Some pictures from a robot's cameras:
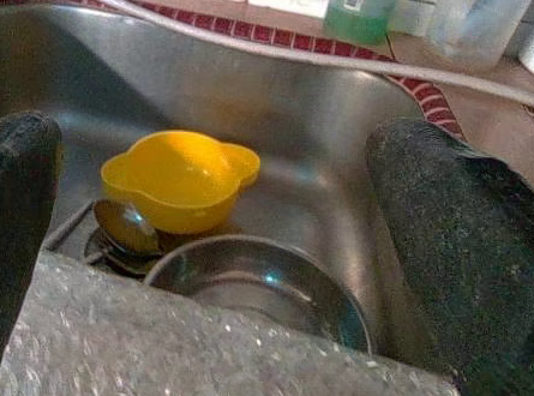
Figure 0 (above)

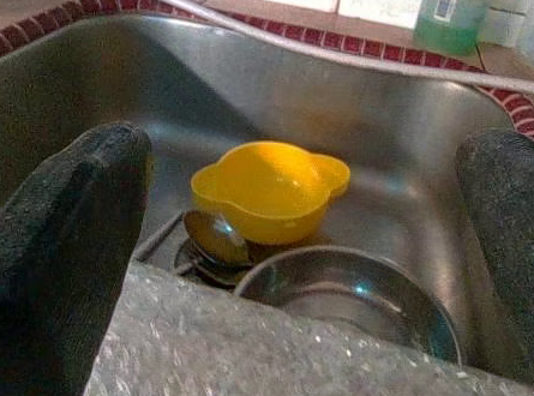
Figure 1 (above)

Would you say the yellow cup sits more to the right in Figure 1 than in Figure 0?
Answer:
yes
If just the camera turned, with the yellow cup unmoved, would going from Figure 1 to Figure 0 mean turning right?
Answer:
yes
